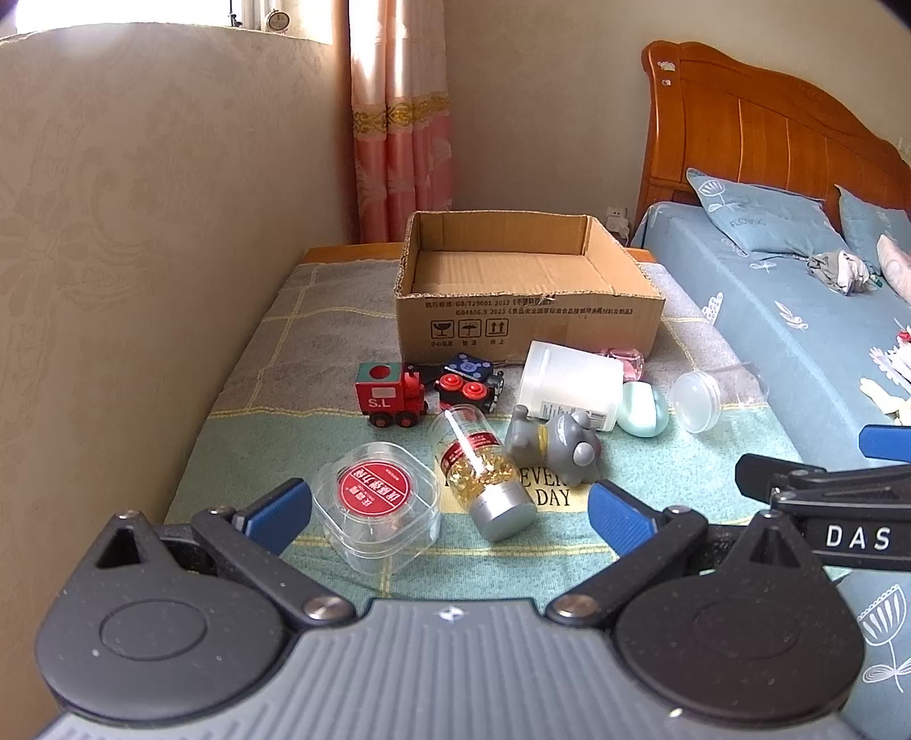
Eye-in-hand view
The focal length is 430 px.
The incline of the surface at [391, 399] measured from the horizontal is 87 degrees.
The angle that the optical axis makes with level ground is 41 degrees.
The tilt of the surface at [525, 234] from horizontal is 86 degrees.
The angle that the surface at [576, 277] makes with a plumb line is 88 degrees.
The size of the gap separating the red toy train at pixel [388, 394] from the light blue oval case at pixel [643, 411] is 159 millimetres.
